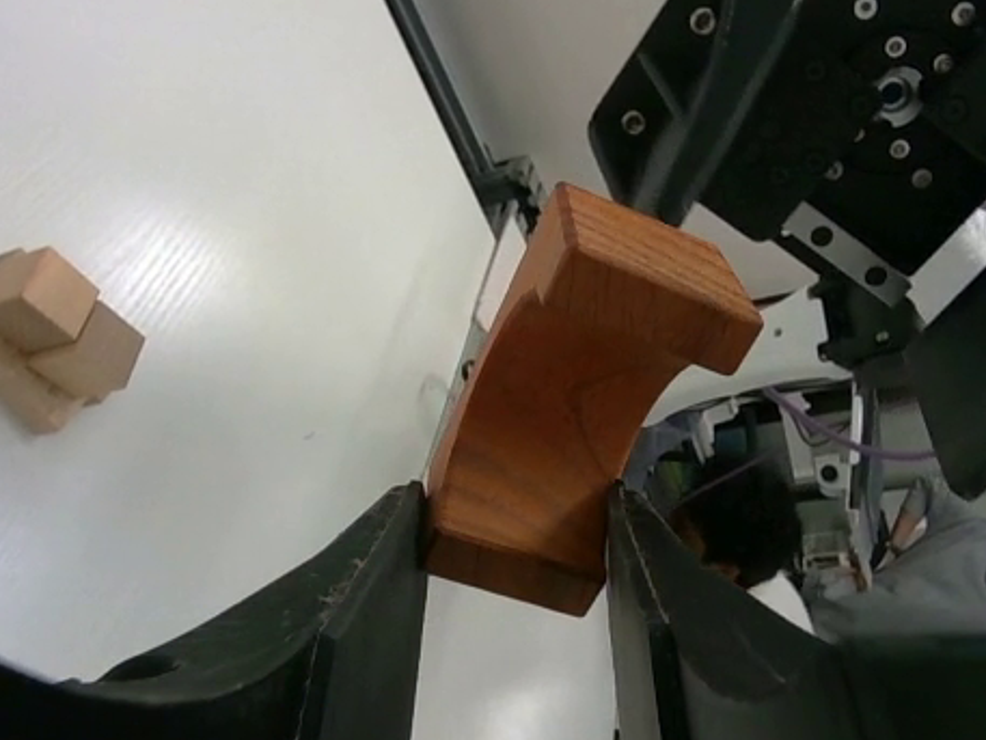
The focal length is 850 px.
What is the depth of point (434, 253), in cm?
79.6
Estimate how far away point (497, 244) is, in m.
0.946
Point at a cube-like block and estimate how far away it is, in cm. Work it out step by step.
Location: (37, 300)
Opposite edges: (4, 340), (65, 261)
Span in pixels = √((65 − 4)² + (340 − 261)²) = 100 px
Actual span ≈ 4.2 cm
Depth = focal length × actual span / span in pixels = 850 × 4.2 / 100 = 35.7 cm
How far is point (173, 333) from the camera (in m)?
0.468
